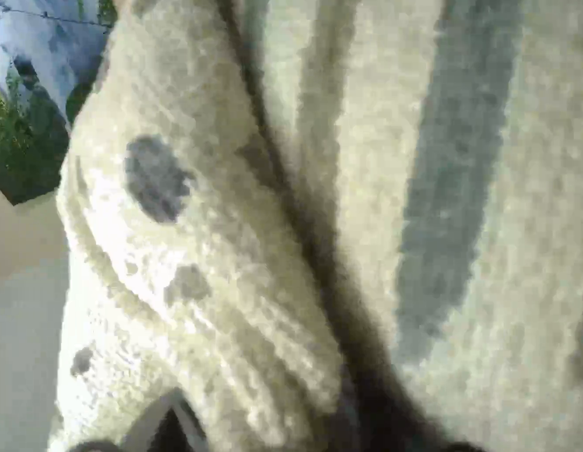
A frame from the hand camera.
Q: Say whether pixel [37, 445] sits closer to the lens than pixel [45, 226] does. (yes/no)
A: Yes.
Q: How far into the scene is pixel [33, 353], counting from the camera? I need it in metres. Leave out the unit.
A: 1.55
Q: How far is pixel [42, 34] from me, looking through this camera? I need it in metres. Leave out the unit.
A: 1.38
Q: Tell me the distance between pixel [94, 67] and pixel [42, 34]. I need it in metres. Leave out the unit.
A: 0.20
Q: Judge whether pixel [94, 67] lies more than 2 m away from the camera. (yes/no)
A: No.
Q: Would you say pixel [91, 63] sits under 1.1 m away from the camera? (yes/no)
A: No.
